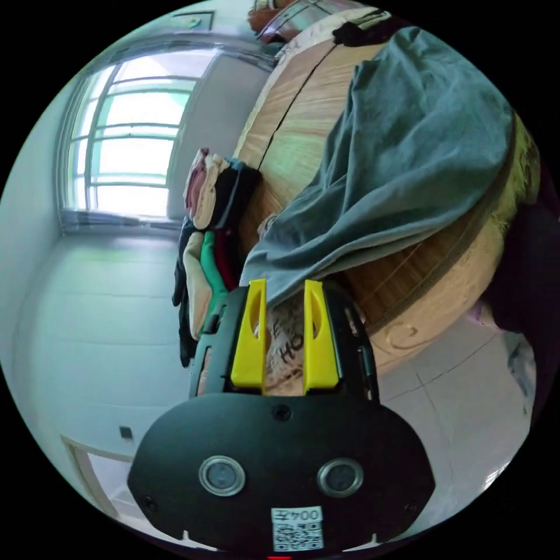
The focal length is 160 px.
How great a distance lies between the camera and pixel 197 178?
57.8 cm

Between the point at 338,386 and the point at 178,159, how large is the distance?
2.762 m

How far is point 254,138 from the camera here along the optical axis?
805 mm

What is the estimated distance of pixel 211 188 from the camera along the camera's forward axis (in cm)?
62.1

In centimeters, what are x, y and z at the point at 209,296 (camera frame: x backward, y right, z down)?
(-55.5, -26.3, 4.1)

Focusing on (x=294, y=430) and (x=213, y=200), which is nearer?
(x=294, y=430)

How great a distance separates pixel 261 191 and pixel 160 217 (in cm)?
250.7

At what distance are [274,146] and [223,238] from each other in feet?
1.635

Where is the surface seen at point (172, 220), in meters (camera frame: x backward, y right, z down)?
(-2.187, -1.791, -1.052)

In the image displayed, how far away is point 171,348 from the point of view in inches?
52.71

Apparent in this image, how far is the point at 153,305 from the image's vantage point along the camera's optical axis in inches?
60.34

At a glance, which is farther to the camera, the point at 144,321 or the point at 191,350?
the point at 144,321

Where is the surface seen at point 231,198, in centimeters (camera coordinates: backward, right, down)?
(-70.4, -24.5, -41.9)

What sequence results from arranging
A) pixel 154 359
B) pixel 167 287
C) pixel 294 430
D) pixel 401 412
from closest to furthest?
pixel 294 430
pixel 401 412
pixel 154 359
pixel 167 287

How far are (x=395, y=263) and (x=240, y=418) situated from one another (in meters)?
0.255

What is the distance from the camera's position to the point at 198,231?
745mm

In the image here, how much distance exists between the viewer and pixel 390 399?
25.74 inches

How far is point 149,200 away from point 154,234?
1.844 ft

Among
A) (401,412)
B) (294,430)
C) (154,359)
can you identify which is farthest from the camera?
(154,359)

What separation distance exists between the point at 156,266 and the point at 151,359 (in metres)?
1.318

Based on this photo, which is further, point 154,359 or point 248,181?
point 154,359

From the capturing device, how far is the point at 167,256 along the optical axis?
6.822 feet

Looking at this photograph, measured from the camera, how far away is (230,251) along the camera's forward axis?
2.450 feet
